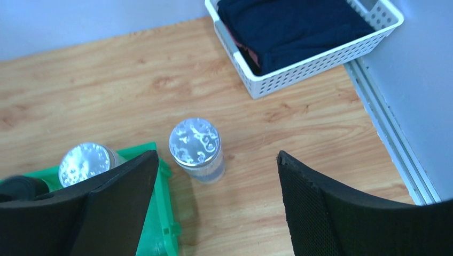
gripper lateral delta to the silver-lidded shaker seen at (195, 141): Left: 2.6 centimetres
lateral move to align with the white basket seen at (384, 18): Right: 29.3 centimetres
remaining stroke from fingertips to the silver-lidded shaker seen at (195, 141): 7.0 centimetres
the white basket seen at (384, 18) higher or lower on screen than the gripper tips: Higher
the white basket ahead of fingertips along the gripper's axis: 33.5 centimetres
